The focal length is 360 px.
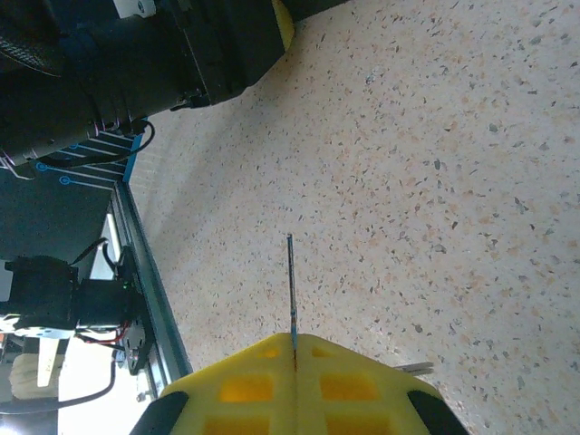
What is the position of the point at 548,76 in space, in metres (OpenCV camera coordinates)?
(0.096, -0.054, 0.131)

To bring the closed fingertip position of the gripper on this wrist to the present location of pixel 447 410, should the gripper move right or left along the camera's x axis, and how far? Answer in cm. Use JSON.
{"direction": "right", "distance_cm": 2.4}

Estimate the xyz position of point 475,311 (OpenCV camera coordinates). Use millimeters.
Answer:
(73, 36, 140)

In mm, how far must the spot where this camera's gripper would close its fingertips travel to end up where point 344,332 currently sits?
104

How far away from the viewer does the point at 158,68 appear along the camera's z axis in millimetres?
206

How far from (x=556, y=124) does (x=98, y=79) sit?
21.4 cm

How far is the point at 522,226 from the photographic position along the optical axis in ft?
0.429

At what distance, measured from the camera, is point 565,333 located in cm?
11.6

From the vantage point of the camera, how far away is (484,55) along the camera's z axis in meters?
0.152

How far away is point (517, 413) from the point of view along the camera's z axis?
0.405 ft

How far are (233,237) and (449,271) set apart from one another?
19.0 cm

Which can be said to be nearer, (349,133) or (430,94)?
(430,94)

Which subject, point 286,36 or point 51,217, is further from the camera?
point 51,217

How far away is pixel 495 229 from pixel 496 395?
62mm

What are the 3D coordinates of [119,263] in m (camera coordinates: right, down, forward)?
(-0.266, 0.065, 0.546)

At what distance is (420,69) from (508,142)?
0.062 m

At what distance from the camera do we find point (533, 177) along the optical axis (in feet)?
0.428

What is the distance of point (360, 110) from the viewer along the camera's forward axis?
205 mm

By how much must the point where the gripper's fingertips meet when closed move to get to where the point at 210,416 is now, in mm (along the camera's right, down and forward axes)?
(-15, -2, -34)

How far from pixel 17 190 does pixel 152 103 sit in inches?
23.17

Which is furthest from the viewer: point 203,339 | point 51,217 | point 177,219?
point 51,217

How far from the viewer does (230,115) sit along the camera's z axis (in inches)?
13.35

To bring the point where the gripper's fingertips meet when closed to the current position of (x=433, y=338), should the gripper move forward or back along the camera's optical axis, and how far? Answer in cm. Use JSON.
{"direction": "forward", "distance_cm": 5.8}

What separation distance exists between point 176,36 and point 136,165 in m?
0.447

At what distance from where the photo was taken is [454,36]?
164mm

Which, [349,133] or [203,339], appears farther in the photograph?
[203,339]

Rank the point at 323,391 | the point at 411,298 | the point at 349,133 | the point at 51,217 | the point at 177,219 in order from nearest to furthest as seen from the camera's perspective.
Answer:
the point at 323,391 → the point at 411,298 → the point at 349,133 → the point at 177,219 → the point at 51,217
